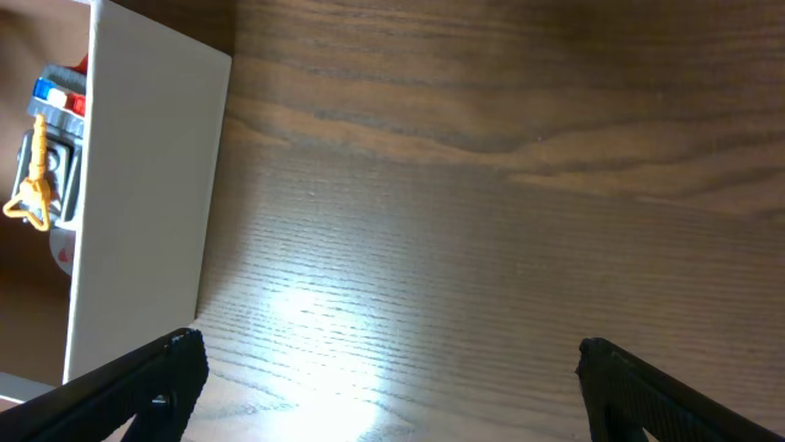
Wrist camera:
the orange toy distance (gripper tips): 211 mm.
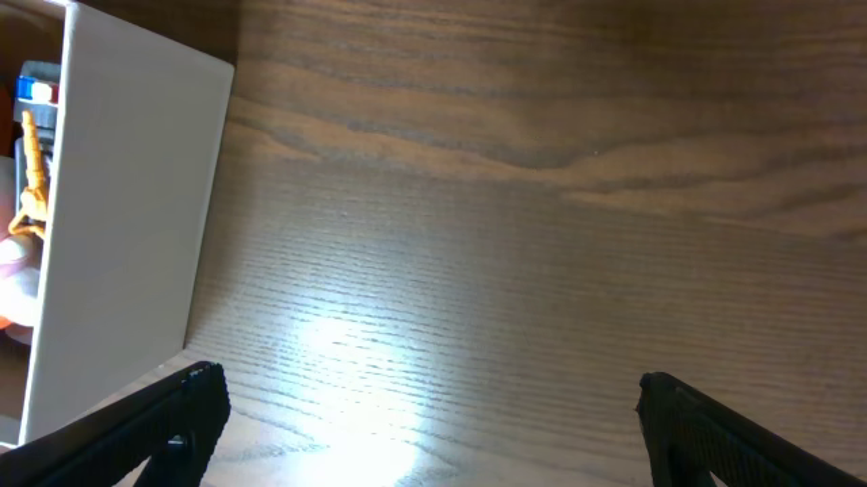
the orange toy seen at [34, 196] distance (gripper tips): 221 mm.
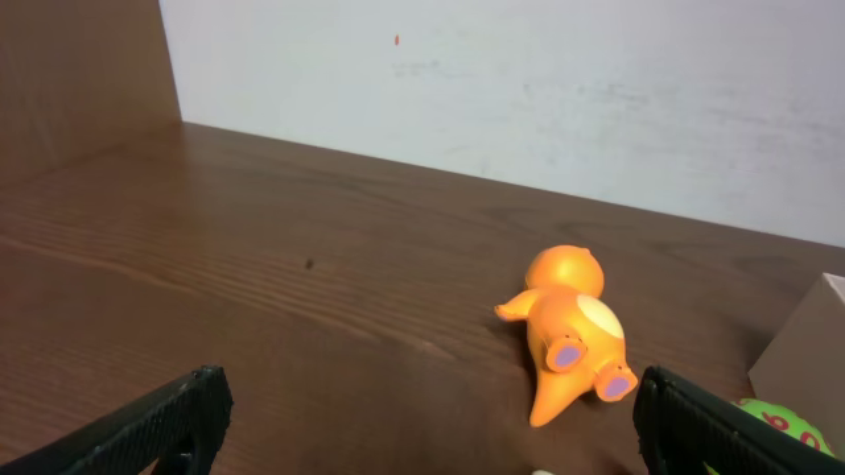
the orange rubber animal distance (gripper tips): 199 mm.
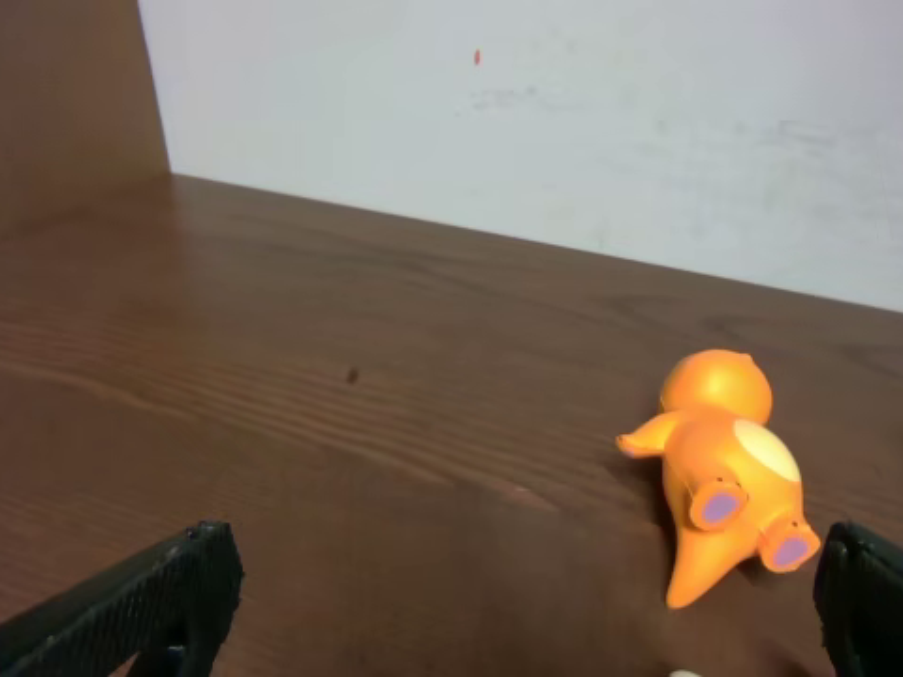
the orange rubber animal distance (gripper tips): 198 mm.
